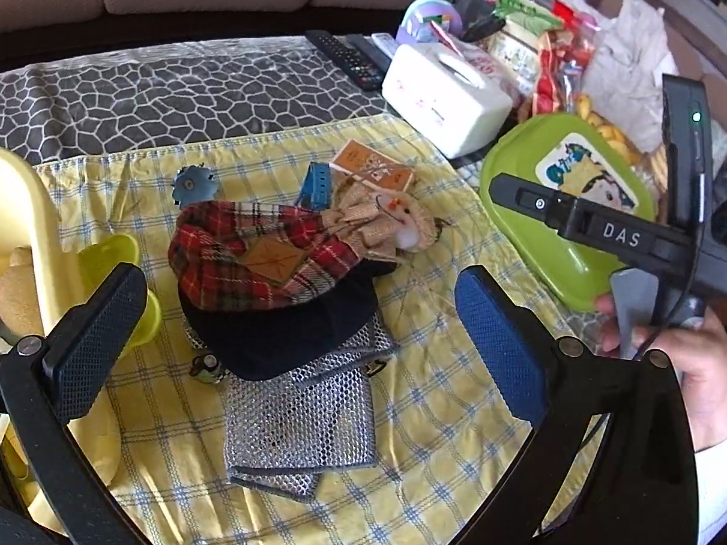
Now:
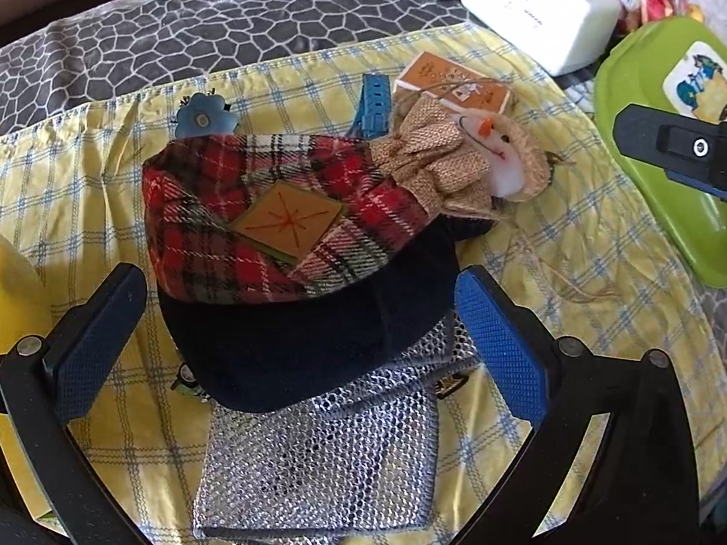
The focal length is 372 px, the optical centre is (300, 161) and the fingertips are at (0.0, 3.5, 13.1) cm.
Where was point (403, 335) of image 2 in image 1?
[343, 332]
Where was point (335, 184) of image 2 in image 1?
[298, 238]
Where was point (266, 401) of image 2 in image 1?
[268, 372]
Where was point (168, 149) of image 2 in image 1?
[190, 211]
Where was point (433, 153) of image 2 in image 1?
[360, 221]
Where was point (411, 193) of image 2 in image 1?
[348, 245]
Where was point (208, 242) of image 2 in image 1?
[234, 272]
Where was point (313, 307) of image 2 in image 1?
[291, 311]
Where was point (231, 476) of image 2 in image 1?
[243, 431]
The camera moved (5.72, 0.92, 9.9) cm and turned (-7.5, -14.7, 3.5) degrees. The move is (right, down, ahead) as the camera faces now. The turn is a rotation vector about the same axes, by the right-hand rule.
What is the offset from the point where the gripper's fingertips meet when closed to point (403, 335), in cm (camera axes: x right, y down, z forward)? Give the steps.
In image 1: (343, 332)
Lens distortion: significant, but it mostly cancels in the depth
With the camera's turn undone = (343, 332) rotated by (7.5, 14.7, -3.5) degrees = (450, 279)
Disparity in y = 279 - 335 = -56 px
Pixels from centre = 279 - 161 = 118 px
Depth = (focal length * move down - pixels from centre * move ahead) / disparity = (372 * 0.92 - 118 * 9.9) / (-56) = (342.24 - 1168.2) / (-56) = -825.96 / (-56) = 14.7 cm
Right of the camera ~ 4.6 cm
Down from the camera ~ 7.7 cm
From the fingertips = (right, down, depth) - fingertips = (4.6, 7.7, 14.7) - (0.0, 3.5, 13.1) = (4.6, 4.2, 1.6) cm
Between the fingers? no
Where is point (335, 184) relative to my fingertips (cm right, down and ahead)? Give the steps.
In image 1: (298, 238)
Lens distortion: small
With the camera's turn undone = (298, 238) rotated by (7.5, 14.7, -3.5) degrees = (398, 187)
Disparity in x = 398 - 335 = 63 px
Pixels from centre = 398 - 300 = 98 px
Depth = (focal length * move right - pixels from centre * move ahead) / disparity = (372 * 5.72 - 98 * 9.9) / 63 = (2127.84 - 970.2) / 63 = 1157.64 / 63 = 18.4 cm
Right of the camera = (x - centre x) * depth / focal length = (335 - 300) * 18.4 / 372 = 1.7 cm
Down from the camera = (y - centre y) * depth / focal length = (184 - 161) * 18.4 / 372 = 1.1 cm
From the fingertips = (right, down, depth) - fingertips = (1.7, 1.1, 18.4) - (0.0, 3.5, 13.1) = (1.7, -2.4, 5.3) cm
Between the fingers? no
